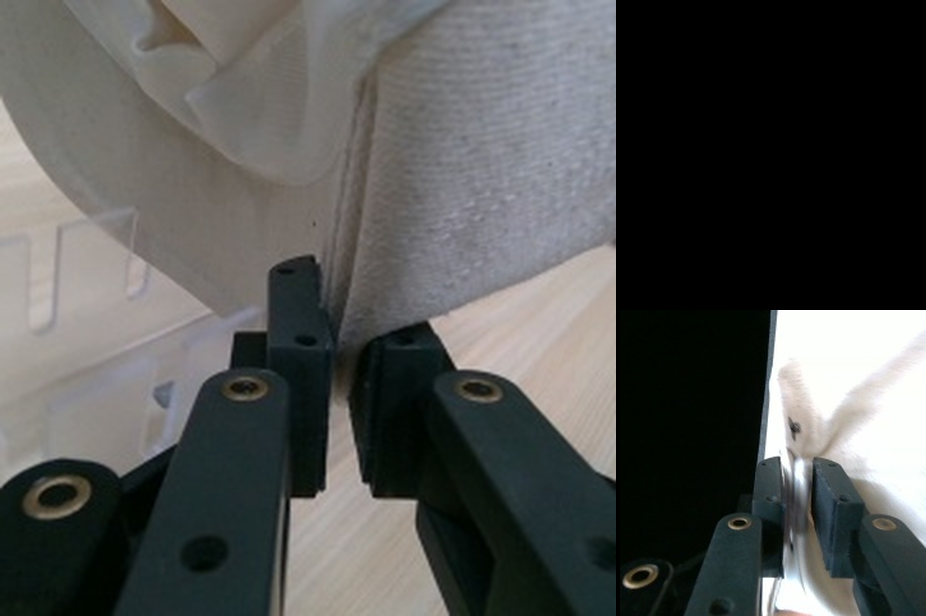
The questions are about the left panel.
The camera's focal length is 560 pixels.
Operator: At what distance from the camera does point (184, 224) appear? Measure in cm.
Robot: roughly 17.6 cm
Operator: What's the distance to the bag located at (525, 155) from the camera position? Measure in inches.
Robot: roughly 3.1 in
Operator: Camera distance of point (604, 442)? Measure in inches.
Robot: roughly 10.6 in
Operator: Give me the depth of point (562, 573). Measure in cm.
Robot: roughly 4.9 cm
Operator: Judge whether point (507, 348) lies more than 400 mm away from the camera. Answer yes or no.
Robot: no
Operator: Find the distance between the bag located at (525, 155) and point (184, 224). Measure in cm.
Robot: roughly 12.0 cm
